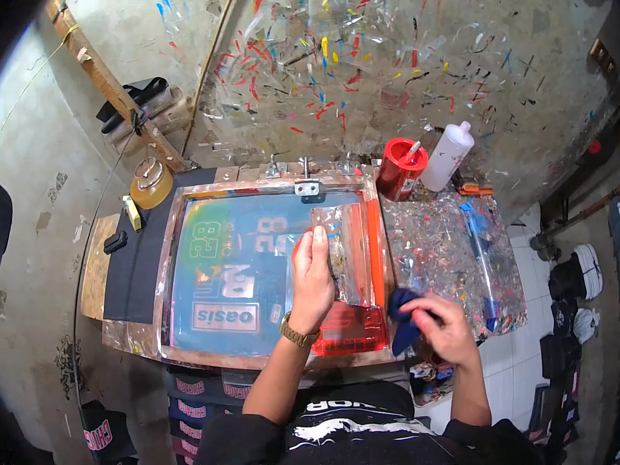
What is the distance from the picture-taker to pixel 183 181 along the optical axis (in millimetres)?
683

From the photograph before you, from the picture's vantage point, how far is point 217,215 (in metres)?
0.613

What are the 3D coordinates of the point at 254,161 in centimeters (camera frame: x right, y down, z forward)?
(-18.2, -22.8, 73.4)

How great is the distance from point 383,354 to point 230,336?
1.066 ft

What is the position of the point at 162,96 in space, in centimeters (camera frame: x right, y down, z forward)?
(-38.6, -34.4, 45.2)

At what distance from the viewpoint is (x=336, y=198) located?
0.632 meters

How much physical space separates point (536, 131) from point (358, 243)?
818 mm

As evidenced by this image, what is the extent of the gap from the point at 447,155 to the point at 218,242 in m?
0.621

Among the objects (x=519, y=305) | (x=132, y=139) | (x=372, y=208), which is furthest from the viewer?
(x=132, y=139)

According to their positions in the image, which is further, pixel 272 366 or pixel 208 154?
pixel 208 154

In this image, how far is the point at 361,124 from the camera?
597 millimetres

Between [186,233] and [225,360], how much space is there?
351 millimetres

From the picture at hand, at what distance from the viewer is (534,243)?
3.859ft

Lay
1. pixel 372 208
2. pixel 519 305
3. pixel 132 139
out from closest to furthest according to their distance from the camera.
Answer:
pixel 372 208 → pixel 519 305 → pixel 132 139

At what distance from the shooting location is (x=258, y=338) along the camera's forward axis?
0.471 metres

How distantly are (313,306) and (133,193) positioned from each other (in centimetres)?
72.9

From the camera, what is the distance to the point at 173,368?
96.1 centimetres

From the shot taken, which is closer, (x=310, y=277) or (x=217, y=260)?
(x=310, y=277)

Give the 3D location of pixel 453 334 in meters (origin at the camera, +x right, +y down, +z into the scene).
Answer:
(0.190, 0.138, 0.257)

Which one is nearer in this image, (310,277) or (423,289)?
(310,277)

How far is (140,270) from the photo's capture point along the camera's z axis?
1.835 ft

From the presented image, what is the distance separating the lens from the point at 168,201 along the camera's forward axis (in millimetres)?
660

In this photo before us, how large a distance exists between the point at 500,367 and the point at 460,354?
1241 millimetres
